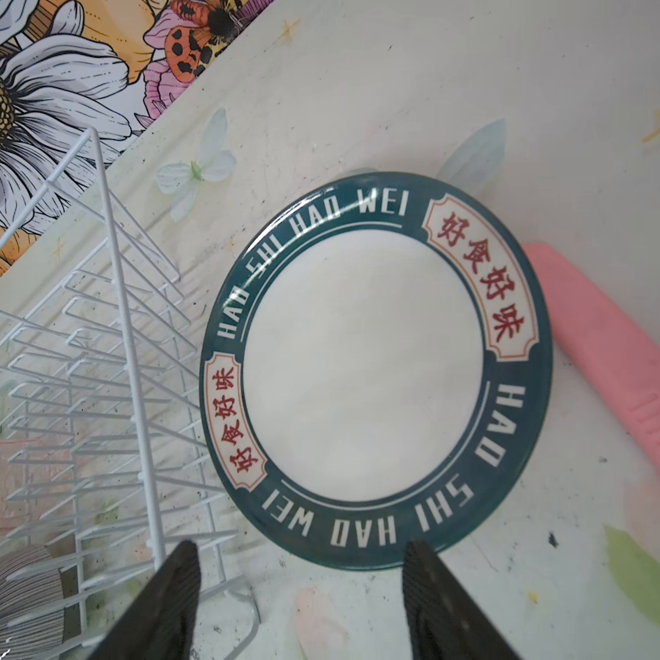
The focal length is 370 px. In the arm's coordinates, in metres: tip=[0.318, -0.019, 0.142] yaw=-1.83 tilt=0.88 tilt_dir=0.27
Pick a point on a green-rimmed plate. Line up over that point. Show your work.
Green-rimmed plate: pixel (378, 349)
Where the gripper would land: (407, 510)
Gap right in the image ≈ -0.013 m
Gap up in the image ≈ 0.079 m
Image right, in the arm's axes = (cos(yaw), sin(yaw)) = (cos(-1.83), sin(-1.83)) = (-0.256, -0.967)
Image up, in the arm's axes = (-sin(yaw), cos(yaw)) = (0.967, -0.256)
Move = gap right × image right + gap up × image up = -0.013 × (-0.256, -0.967) + 0.079 × (0.967, -0.256) = (0.080, -0.008) m
New position = tip + move = (0.318, -0.019) + (0.080, -0.008) = (0.398, -0.027) m
Distance to move = √(0.080² + (-0.008)²) = 0.080 m
Lined up to begin with (within 0.02 m)? 0.080 ≥ 0.02, so no
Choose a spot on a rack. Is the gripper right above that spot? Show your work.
Rack: pixel (96, 356)
Where the gripper would land: (407, 510)
Gap right in the image ≈ -0.330 m
Gap up in the image ≈ 0.124 m
Image right, in the arm's axes = (cos(yaw), sin(yaw)) = (cos(-1.83), sin(-1.83)) = (-0.256, -0.967)
Image up, in the arm's axes = (-sin(yaw), cos(yaw)) = (0.967, -0.256)
Move = gap right × image right + gap up × image up = -0.330 × (-0.256, -0.967) + 0.124 × (0.967, -0.256) = (0.204, 0.287) m
New position = tip + move = (0.318, -0.019) + (0.204, 0.287) = (0.522, 0.268) m
Distance to move = √(0.204² + 0.287²) = 0.352 m
Lined up (within 0.02 m)? 0.352 ≥ 0.02, so no
